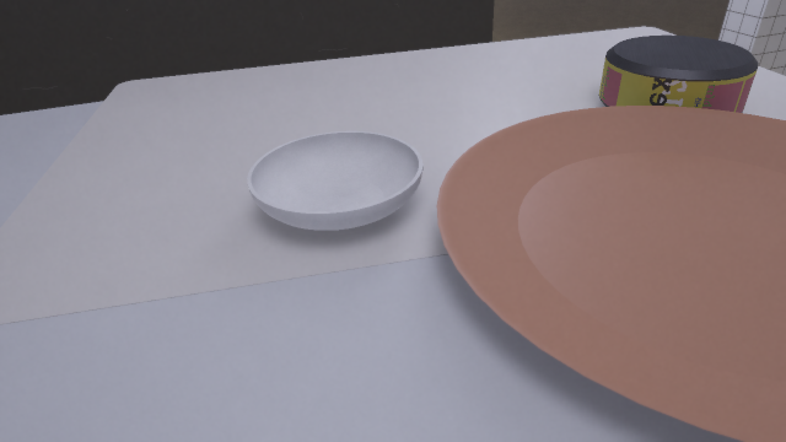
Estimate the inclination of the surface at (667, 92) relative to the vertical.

0°.

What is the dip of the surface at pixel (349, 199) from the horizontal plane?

0°.

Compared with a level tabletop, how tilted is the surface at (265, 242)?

0°.

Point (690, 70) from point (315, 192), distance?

22 cm.

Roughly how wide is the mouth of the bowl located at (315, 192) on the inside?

8 cm.

